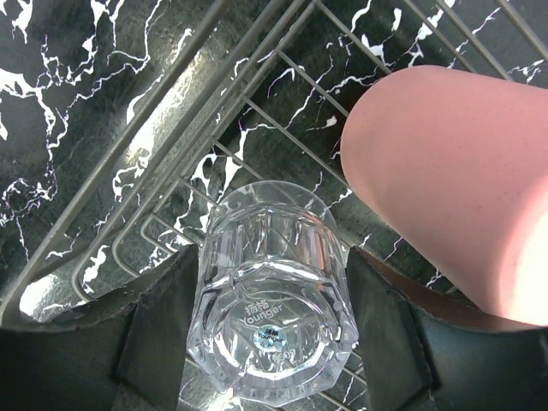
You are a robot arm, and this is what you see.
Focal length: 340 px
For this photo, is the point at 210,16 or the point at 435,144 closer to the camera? The point at 435,144.
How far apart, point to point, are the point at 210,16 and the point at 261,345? 17.8 centimeters.
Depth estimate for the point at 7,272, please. 24.6 centimeters.
